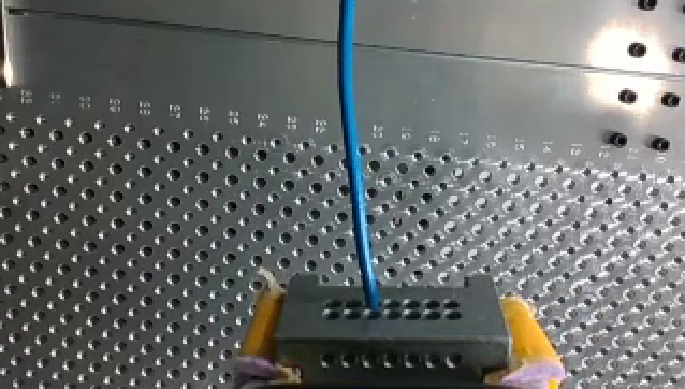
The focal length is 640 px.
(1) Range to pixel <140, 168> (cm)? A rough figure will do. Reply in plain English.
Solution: Looking through the camera, pixel <140, 168> is about 47 cm away.
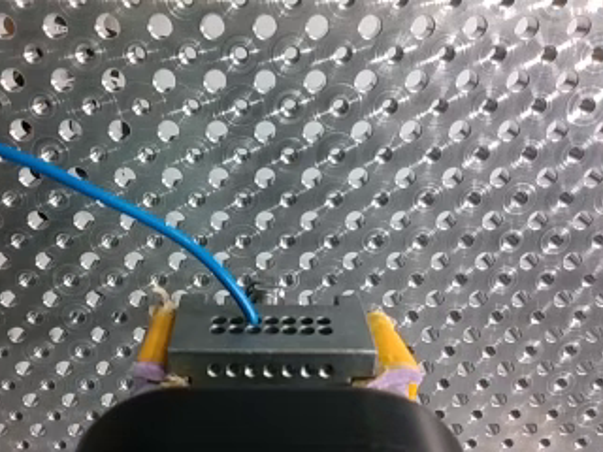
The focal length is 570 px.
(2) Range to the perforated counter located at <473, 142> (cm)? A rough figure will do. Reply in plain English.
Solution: Looking through the camera, the perforated counter located at <473, 142> is about 24 cm away.
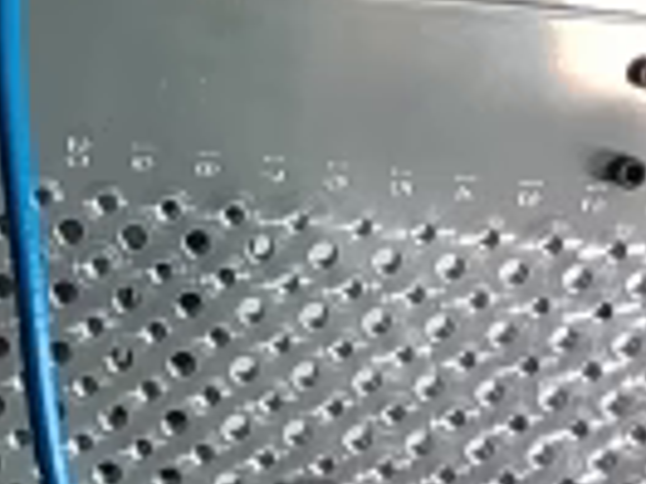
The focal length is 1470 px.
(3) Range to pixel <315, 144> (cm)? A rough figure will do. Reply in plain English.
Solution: Looking through the camera, pixel <315, 144> is about 46 cm away.
